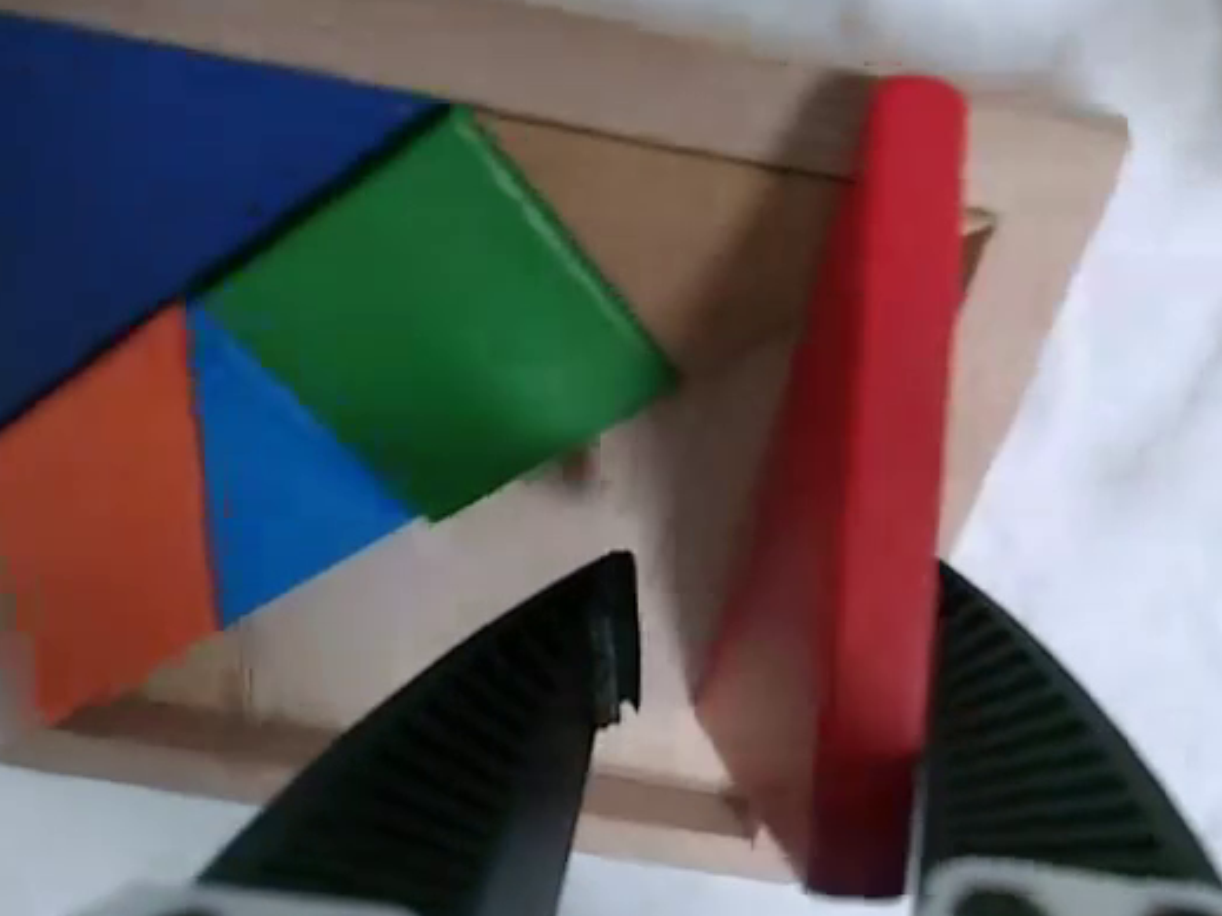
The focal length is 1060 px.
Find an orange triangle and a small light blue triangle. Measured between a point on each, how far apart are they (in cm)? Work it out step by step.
Orange triangle: pixel (88, 516), depth: about 13.2 cm
Small light blue triangle: pixel (288, 479), depth: about 12.7 cm
Difference in the image plane: about 2.7 cm
Depth difference = 13.2 - 12.7 = 0.5 cm
Distance = sqrt(difference in the image plane^2 + depth difference^2) = sqrt(2.7^2 + 0.5^2) = 2.7 cm
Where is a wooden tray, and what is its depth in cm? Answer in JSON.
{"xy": [514, 55], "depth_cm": 10.0}
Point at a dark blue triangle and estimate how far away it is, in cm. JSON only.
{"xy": [88, 161], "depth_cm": 10.7}
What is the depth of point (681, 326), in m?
0.117
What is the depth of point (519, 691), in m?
0.105
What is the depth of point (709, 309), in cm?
11.5
